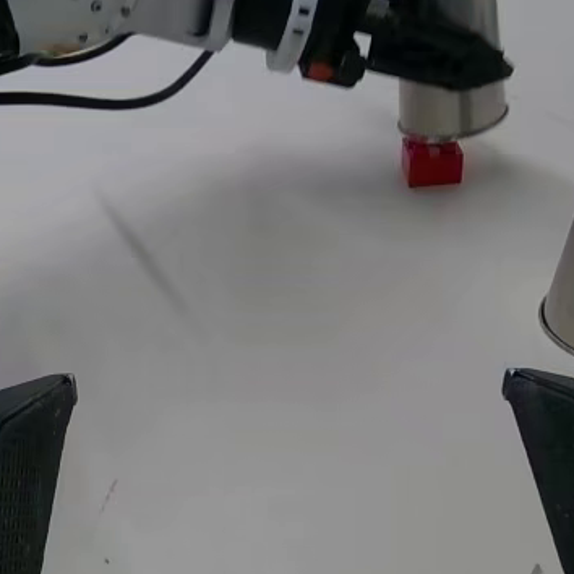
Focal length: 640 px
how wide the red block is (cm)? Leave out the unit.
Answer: 2.3
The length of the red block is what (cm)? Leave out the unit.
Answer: 3.3
